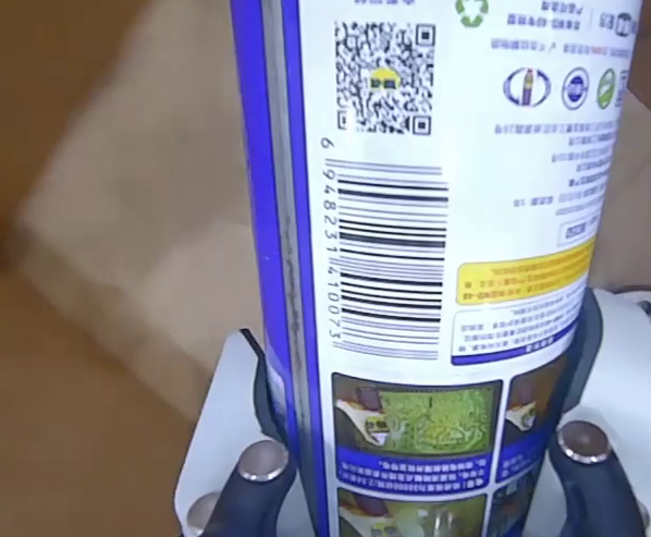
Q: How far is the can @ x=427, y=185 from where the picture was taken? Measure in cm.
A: about 7.2 centimetres
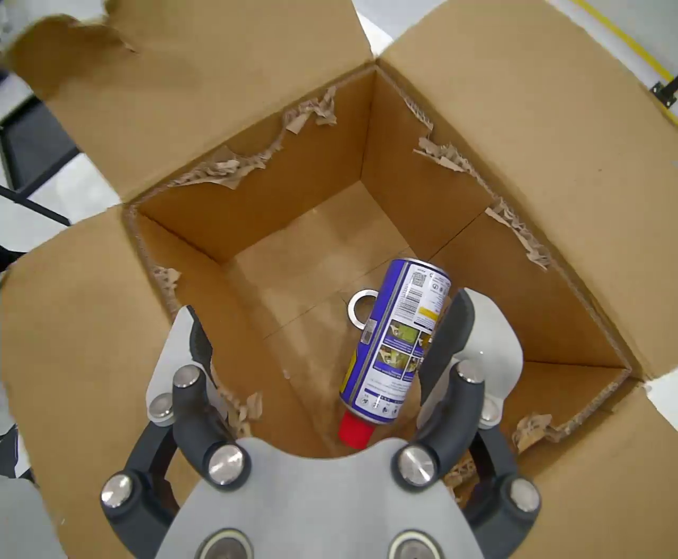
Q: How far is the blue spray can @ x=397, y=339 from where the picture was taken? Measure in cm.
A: about 22.5 centimetres
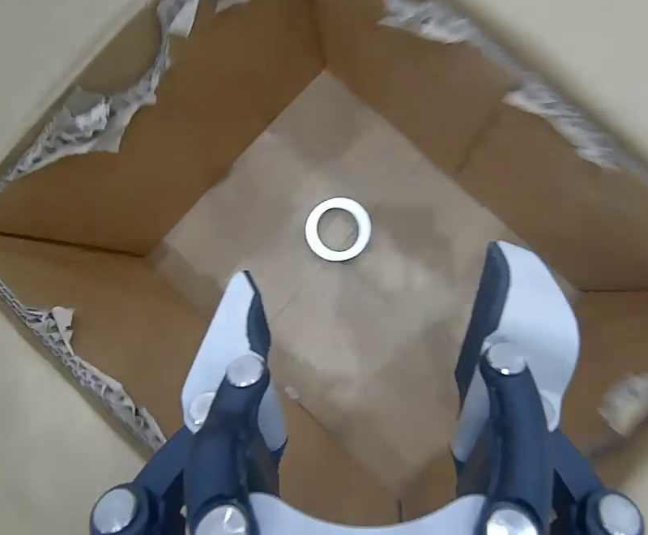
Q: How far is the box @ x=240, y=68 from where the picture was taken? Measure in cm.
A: about 25.6 centimetres
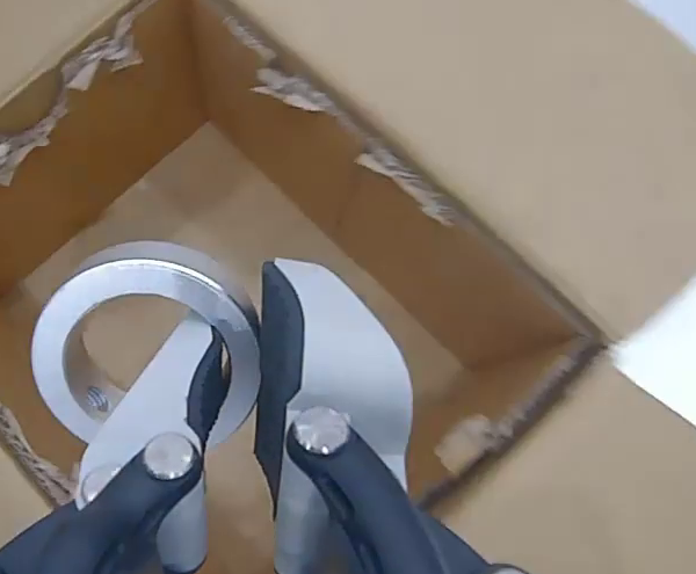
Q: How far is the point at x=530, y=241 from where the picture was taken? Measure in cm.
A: about 29.1 centimetres
